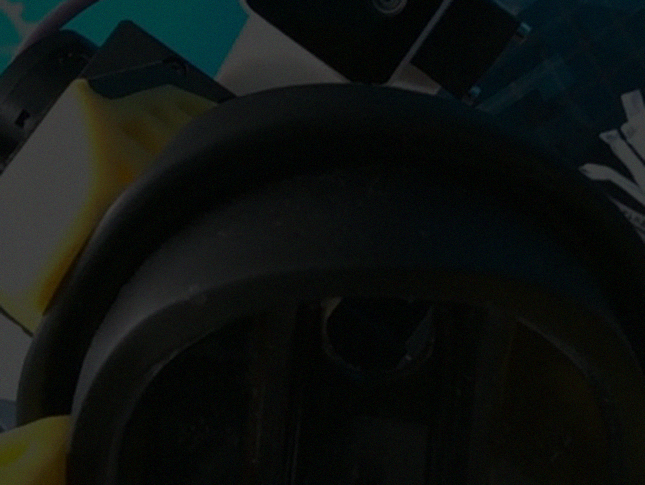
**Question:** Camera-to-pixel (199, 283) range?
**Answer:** 73 millimetres

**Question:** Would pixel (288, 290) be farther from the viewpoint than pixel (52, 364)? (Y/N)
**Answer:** N

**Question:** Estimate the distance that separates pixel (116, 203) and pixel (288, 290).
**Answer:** 26 millimetres

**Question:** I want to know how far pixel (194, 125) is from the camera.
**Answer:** 82 millimetres

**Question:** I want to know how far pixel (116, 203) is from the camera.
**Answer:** 84 millimetres

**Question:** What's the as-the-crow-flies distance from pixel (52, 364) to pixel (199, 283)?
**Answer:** 30 millimetres

